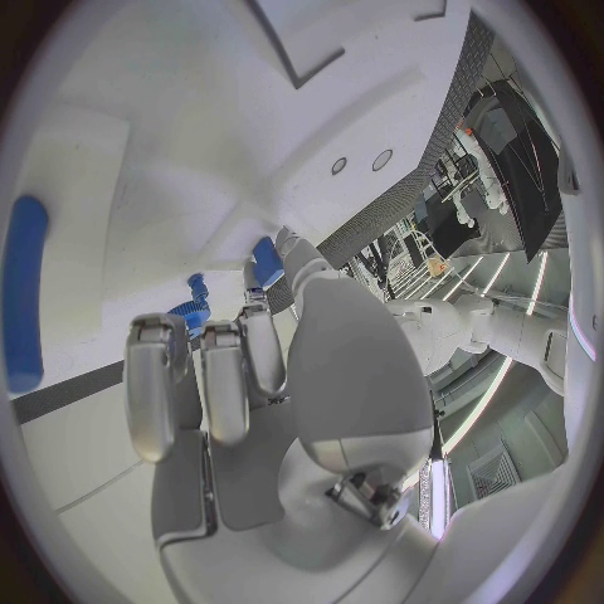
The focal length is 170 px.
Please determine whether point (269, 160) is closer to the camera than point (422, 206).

yes

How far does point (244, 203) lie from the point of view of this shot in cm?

9.1 centimetres

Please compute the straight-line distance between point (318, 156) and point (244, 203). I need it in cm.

4.9 centimetres

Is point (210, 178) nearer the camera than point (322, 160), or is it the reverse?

point (210, 178)

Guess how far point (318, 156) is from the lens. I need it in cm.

8.6 centimetres

